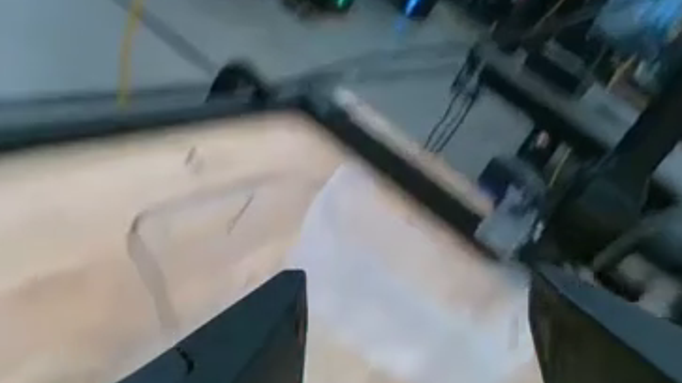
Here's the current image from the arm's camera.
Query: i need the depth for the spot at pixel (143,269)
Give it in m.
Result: 0.431
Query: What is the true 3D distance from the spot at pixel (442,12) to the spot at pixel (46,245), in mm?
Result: 5517
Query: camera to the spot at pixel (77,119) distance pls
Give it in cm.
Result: 51.2
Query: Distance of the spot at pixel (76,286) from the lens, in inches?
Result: 15.3
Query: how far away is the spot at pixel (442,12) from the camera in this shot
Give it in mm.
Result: 5535
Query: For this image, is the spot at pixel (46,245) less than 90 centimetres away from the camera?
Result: Yes
